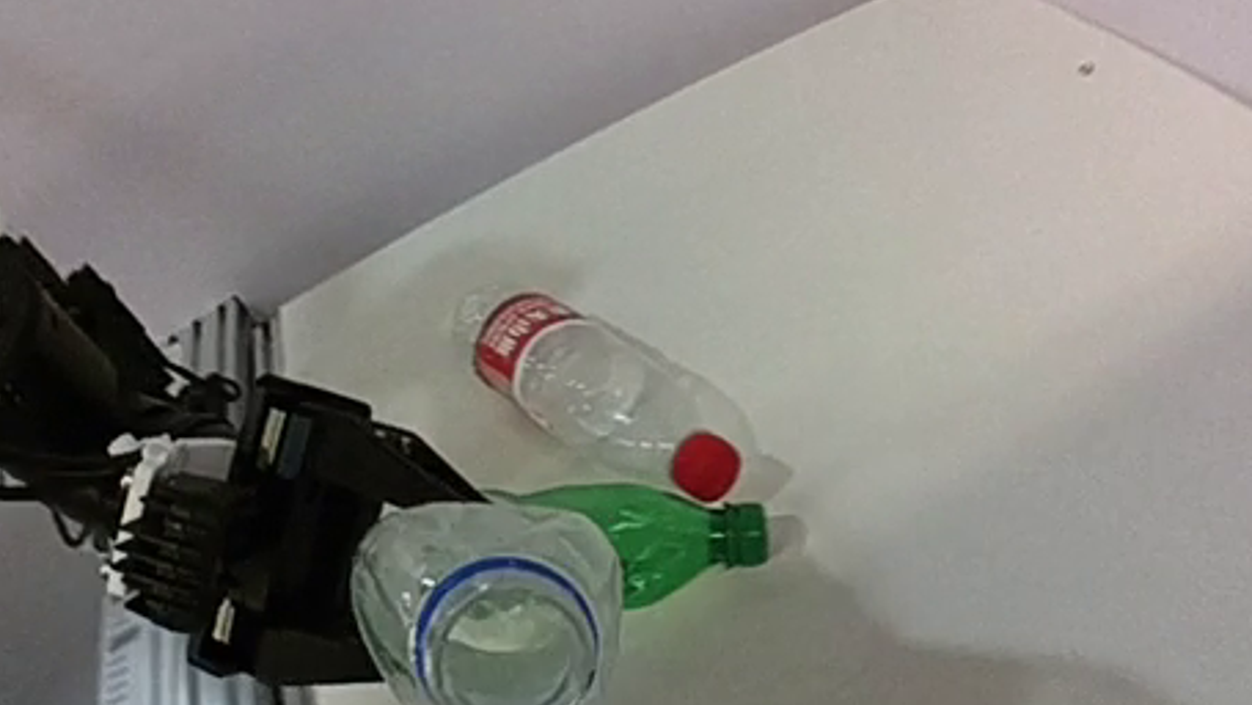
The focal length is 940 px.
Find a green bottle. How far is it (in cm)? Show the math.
Location: (672, 541)
Edges: (642, 486), (642, 607)
Apparent size = 607 - 486 = 121 px
True size: about 5.8 cm
Distance from the camera = focal length * true size / apparent size = 940 * 5.8 / 121 = 45.1 cm
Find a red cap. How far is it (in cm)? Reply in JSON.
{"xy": [703, 466], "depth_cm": 44.2}
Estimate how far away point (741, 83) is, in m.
0.753
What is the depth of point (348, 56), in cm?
72.9
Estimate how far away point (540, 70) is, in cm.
79.8
